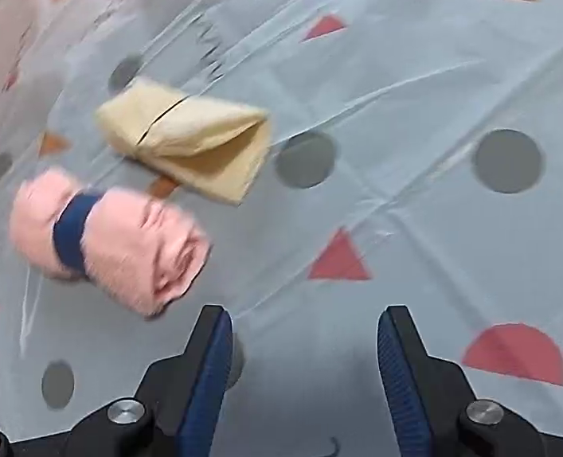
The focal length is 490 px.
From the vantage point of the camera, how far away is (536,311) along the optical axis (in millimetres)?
159

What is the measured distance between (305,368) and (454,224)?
0.082 meters

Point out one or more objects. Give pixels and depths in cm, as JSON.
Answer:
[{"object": "folded yellow cloth", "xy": [196, 138], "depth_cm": 21.9}, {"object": "pink rolled towel", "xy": [112, 242], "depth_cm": 21.0}]

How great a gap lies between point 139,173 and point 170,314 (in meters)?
0.090

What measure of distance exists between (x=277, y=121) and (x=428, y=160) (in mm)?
83

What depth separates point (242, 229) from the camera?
0.229 metres

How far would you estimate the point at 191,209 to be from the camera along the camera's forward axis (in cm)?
24.6

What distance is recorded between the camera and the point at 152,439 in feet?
0.256

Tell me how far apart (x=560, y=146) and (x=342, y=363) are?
0.415ft

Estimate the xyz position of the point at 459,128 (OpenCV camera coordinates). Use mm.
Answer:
(78, -43, 203)

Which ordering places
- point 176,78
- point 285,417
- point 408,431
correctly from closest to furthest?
point 408,431
point 285,417
point 176,78

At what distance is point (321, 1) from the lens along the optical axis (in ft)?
0.887

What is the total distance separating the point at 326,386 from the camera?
0.596 feet

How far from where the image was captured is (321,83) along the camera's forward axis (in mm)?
245

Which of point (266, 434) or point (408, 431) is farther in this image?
point (266, 434)

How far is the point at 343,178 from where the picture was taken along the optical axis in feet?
0.714

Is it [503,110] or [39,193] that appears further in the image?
[39,193]

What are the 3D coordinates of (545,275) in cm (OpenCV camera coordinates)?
(9.8, 1.9, 16.3)
